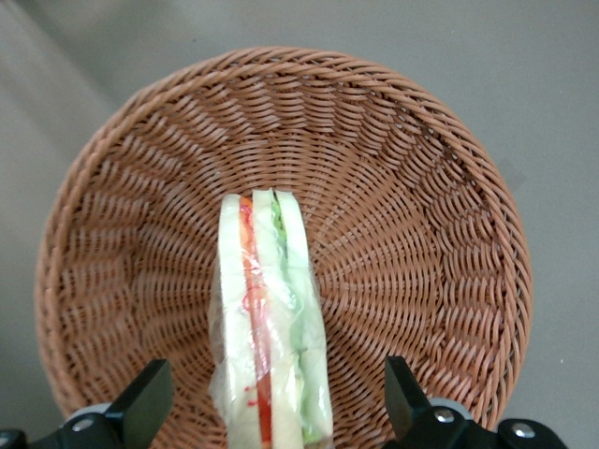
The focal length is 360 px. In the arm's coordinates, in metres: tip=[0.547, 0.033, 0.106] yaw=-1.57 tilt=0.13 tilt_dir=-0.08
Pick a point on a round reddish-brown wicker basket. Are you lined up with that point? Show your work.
Round reddish-brown wicker basket: pixel (421, 235)
Going straight down, the gripper lands at: (275, 345)
Error right in the image ≈ 0.098 m
Error up in the image ≈ 0.044 m
Image right, in the arm's axes = (cos(yaw), sin(yaw)) = (cos(-1.57), sin(-1.57)) = (0.001, -1.000)
Image up, in the arm's axes = (-sin(yaw), cos(yaw)) = (1.000, 0.001)
Move = error right × image right + error up × image up = 0.098 × (0.001, -1.000) + 0.044 × (1.000, 0.001) = (0.044, -0.098) m
Goal = tip + move = (0.547, 0.033) + (0.044, -0.098) = (0.591, -0.065) m
Distance to move = √(0.044² + (-0.098)²) = 0.107 m
Lined up (within 0.02 m)? 0.107 ≥ 0.02, so no
